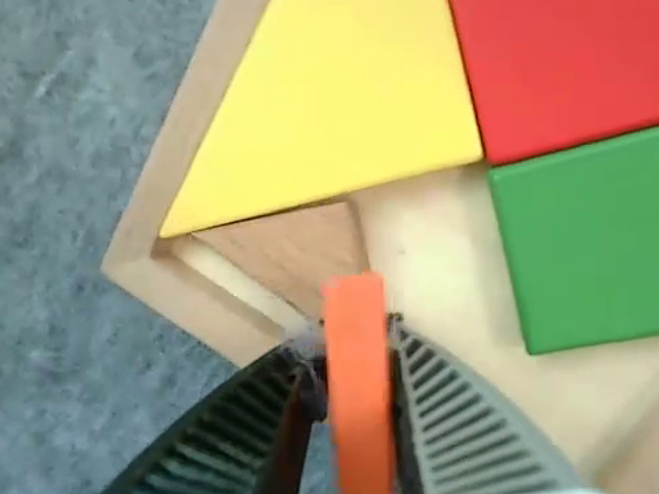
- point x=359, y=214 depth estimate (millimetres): 119
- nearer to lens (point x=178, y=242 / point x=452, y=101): point x=452, y=101
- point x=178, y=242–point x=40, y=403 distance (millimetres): 60
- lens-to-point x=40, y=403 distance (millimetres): 152
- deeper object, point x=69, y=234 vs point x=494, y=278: point x=69, y=234
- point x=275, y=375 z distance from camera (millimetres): 112
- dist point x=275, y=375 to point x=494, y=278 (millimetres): 45
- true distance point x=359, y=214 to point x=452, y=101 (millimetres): 29
